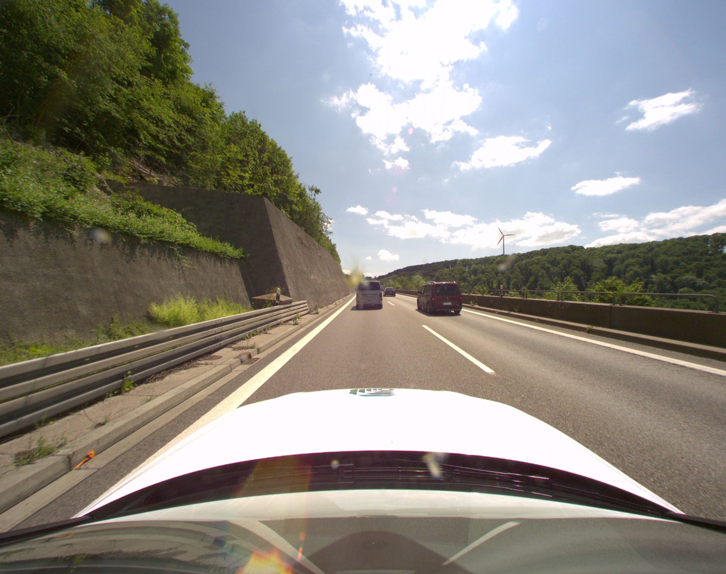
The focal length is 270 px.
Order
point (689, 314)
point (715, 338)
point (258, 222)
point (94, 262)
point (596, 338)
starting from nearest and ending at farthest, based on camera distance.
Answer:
point (94, 262) < point (715, 338) < point (689, 314) < point (596, 338) < point (258, 222)

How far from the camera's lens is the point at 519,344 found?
7.17 metres

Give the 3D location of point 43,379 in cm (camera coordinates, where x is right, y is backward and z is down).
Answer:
(-325, -272, 93)

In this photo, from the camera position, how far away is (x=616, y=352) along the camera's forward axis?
625 cm

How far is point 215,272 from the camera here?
376 inches

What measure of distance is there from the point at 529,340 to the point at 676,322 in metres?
3.30

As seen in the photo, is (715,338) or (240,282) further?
(240,282)

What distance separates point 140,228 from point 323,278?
1720 cm

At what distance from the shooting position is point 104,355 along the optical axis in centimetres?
339

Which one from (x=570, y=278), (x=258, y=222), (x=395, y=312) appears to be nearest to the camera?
(x=258, y=222)

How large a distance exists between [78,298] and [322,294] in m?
15.8

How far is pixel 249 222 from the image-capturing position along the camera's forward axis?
12.6 m

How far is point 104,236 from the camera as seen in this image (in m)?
5.77

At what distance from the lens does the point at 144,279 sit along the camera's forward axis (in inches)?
252

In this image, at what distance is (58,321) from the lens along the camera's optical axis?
437 cm

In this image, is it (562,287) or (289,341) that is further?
(562,287)

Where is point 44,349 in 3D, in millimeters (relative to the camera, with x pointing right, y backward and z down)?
(-3734, -3135, 723)

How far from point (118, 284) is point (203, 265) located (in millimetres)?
3385

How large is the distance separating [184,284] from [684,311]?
42.4 feet

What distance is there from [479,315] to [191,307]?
41.6ft

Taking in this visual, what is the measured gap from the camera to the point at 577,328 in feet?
29.6

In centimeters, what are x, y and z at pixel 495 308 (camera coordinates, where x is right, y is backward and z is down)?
(766, -1627, 135)

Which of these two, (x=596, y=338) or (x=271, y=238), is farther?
(x=271, y=238)
